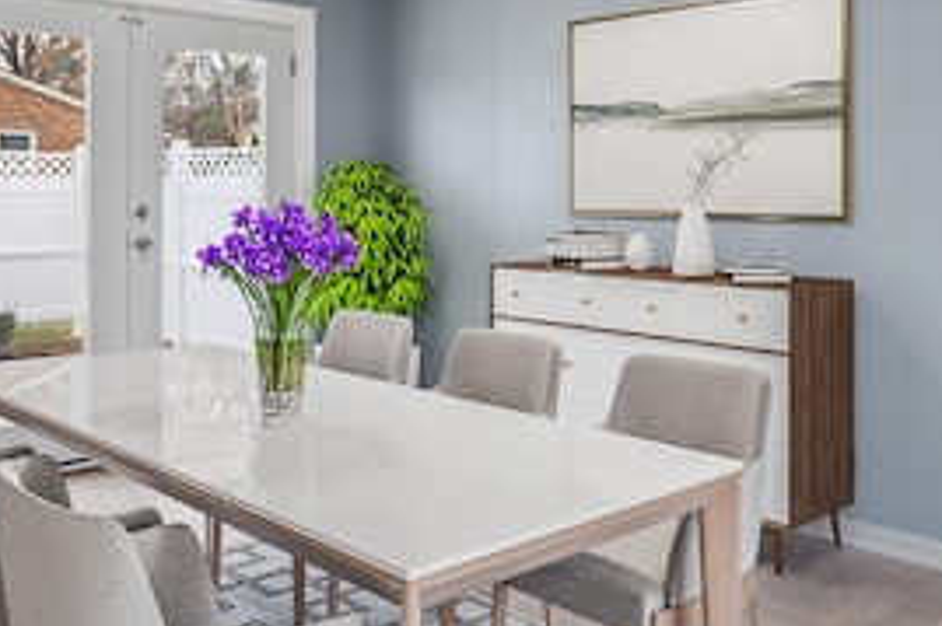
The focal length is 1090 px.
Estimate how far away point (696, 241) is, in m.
4.133
